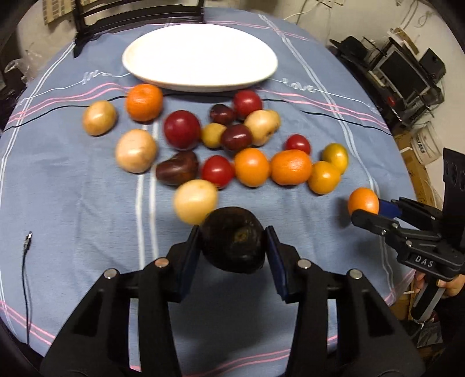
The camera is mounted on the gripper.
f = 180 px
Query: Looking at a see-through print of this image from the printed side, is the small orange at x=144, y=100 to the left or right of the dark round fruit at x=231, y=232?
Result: left
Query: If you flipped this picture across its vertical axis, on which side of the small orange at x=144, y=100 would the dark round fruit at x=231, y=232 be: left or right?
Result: left
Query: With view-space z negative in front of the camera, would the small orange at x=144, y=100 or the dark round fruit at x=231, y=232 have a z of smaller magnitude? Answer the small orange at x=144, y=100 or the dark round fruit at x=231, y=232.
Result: the dark round fruit
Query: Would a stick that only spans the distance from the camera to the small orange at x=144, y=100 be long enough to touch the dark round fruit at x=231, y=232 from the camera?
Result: yes
